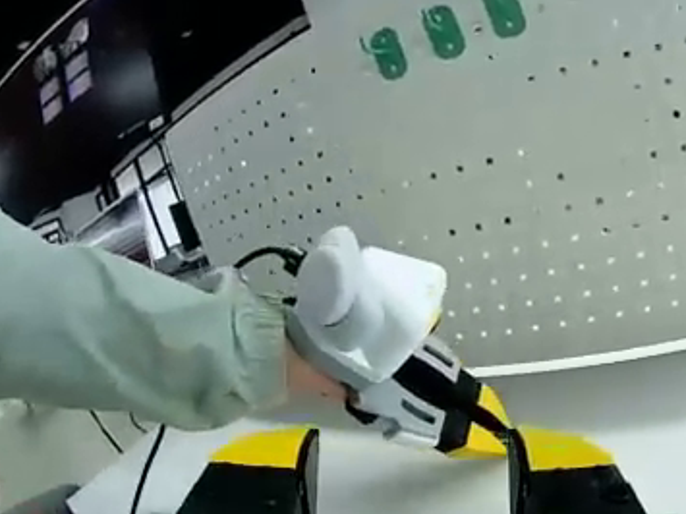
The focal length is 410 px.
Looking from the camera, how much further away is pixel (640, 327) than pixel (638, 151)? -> 0.045 m
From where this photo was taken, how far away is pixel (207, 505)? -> 0.068 m
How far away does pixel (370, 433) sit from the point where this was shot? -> 0.370 m
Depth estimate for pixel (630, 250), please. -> 0.264 m
